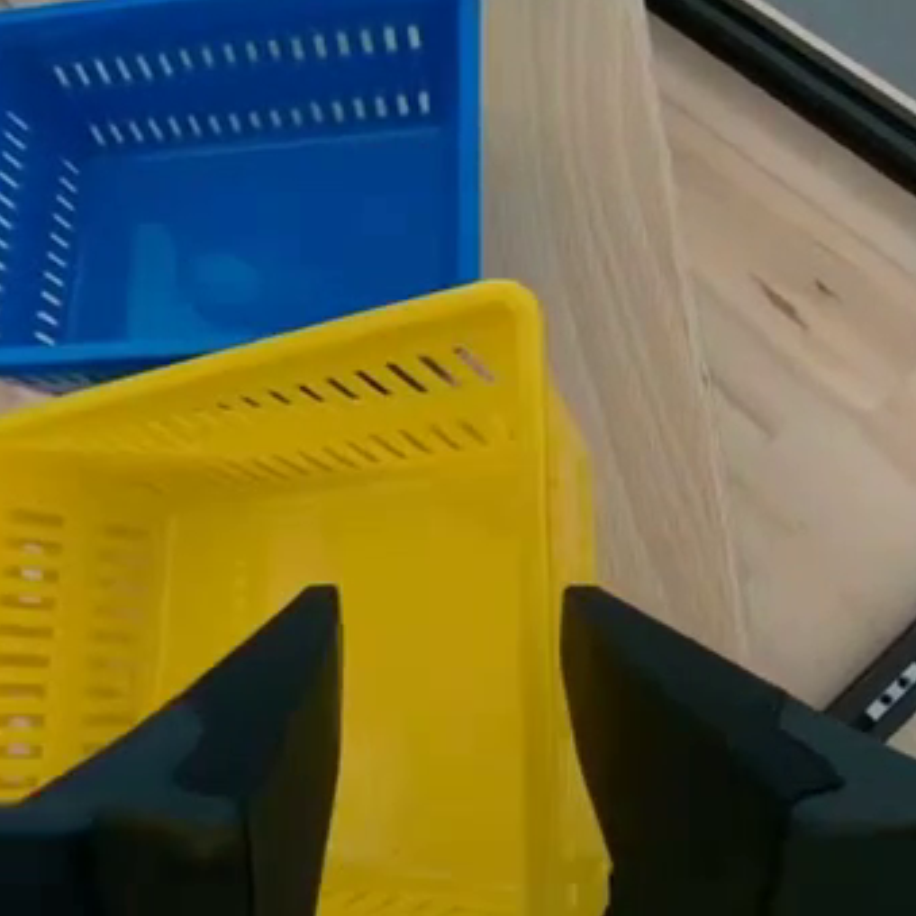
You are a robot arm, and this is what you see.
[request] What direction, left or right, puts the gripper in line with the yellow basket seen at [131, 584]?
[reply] Left
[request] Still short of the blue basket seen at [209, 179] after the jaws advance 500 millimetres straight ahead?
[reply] No
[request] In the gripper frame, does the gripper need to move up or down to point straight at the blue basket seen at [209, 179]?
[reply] Up
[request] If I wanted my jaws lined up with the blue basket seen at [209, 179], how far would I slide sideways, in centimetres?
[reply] 6.8 centimetres to the left
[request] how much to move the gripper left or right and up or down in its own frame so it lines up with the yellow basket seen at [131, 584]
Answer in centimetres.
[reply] 7.5 centimetres to the left; 5.3 centimetres down
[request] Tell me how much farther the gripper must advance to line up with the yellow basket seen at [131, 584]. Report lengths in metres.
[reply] 0.107 metres
